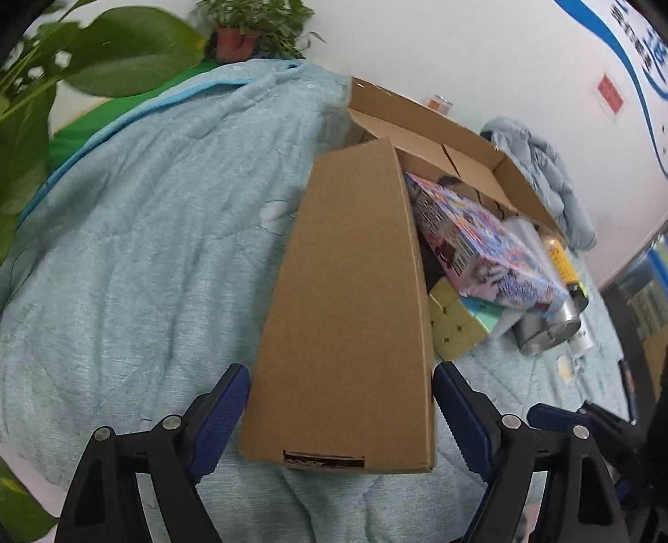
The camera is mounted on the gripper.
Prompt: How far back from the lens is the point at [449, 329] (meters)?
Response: It's about 0.209 meters away.

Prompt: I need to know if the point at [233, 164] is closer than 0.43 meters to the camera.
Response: Yes.

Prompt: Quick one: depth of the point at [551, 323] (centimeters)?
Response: 21.7 centimeters from the camera.

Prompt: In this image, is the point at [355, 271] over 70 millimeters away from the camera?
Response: Yes.

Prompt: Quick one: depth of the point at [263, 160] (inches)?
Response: Estimated at 13.0 inches.

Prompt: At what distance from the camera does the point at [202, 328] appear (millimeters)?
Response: Roughly 174 millimeters from the viewpoint.

